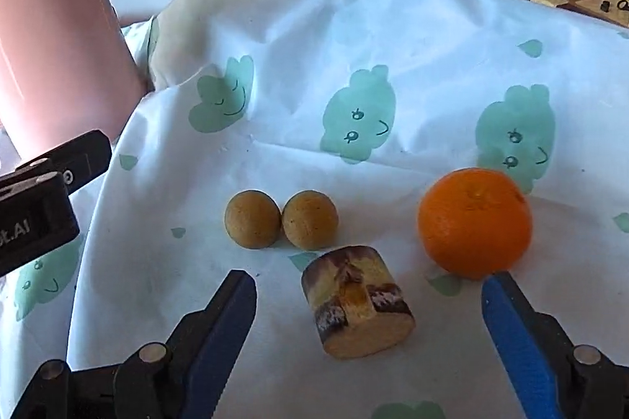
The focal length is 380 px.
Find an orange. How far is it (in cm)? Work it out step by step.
Position in the image: (474, 224)
Endpoints: (420, 239), (529, 206)
Apparent size = sqrt((529 - 420)^2 + (239 - 206)^2) = 114 px
Actual size: about 4.5 cm
Depth = focal length * actual size / apparent size = 380 * 4.5 / 114 = 15.0 cm
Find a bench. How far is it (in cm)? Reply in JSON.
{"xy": [579, 71], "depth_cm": 18.4}
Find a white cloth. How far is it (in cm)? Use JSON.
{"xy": [423, 46], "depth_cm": 21.9}
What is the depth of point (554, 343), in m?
0.07
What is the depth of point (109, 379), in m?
0.06
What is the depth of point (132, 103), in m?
0.27
